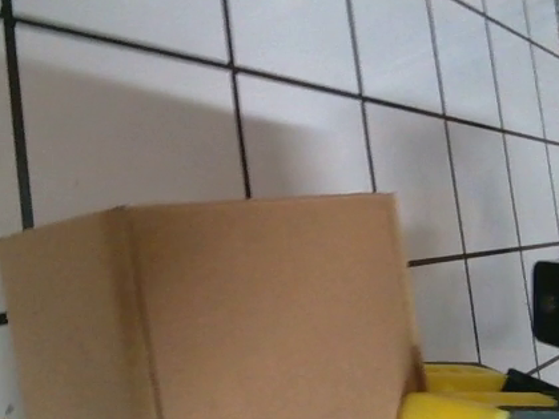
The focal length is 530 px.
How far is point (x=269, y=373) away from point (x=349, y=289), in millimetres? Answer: 55 millimeters
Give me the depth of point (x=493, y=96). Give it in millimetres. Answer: 459 millimeters
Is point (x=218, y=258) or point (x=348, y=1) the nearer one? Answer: point (x=218, y=258)
